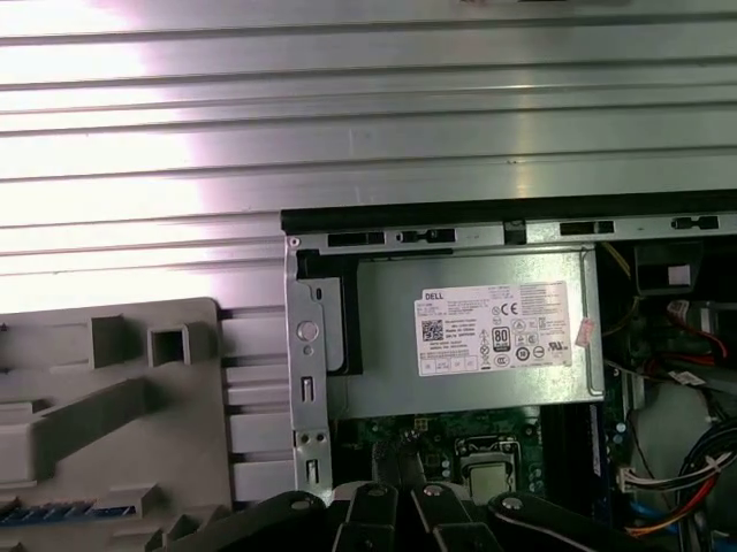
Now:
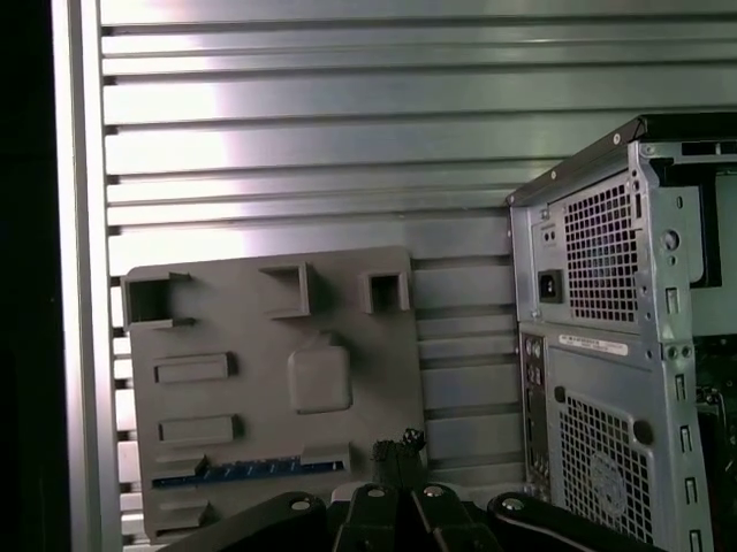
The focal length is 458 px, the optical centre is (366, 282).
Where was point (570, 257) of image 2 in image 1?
hidden
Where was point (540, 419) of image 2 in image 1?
hidden
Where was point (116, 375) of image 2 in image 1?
out of view
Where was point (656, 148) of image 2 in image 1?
[302, 241]
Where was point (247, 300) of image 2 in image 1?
[59, 349]
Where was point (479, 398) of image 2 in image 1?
[286, 444]
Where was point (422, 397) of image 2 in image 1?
[226, 442]
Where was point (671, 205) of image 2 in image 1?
[309, 297]
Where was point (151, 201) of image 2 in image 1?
out of view
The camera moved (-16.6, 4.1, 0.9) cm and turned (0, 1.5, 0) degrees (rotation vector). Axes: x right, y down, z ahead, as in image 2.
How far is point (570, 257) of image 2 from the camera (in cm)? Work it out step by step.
Match in image 1: hidden, so can't triangulate
Depth ≈ 30.4 cm
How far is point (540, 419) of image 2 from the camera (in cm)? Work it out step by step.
Match in image 1: hidden, so can't triangulate
Depth ≈ 32.5 cm
